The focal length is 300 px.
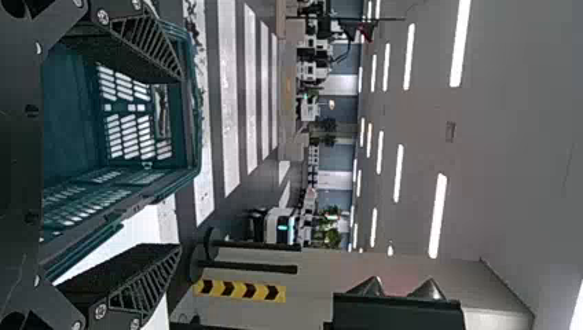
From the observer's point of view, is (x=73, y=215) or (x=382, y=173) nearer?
(x=73, y=215)

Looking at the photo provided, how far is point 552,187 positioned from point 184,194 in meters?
2.69

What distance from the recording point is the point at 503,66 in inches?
107.40

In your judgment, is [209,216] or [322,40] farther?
[322,40]

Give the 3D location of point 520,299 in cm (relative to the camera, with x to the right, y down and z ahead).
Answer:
(183.8, 109.1, 237.3)

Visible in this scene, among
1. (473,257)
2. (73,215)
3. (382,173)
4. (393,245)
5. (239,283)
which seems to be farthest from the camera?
(382,173)

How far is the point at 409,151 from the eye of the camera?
223.31 inches

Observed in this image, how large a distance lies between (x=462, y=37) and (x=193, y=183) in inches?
137.54

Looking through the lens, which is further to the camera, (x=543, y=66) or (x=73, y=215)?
(x=543, y=66)

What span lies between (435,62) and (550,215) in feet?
10.07

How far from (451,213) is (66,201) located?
4.09m

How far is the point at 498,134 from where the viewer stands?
2763 millimetres

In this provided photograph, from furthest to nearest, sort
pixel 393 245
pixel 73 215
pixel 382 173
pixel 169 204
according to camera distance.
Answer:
pixel 382 173
pixel 393 245
pixel 169 204
pixel 73 215

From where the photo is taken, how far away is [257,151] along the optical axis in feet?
15.34

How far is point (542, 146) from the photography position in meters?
2.21

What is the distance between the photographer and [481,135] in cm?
305.0

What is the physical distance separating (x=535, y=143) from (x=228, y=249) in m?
2.88

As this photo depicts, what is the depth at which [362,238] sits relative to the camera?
1015.9cm

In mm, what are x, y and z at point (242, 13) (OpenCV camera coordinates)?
(-600, -1848, 3638)

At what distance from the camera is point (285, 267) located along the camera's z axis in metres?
2.42

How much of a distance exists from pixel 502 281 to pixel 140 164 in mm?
3183

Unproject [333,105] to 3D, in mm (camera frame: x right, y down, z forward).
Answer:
(1536, -2152, 10988)

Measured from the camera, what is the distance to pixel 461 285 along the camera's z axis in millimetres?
2558
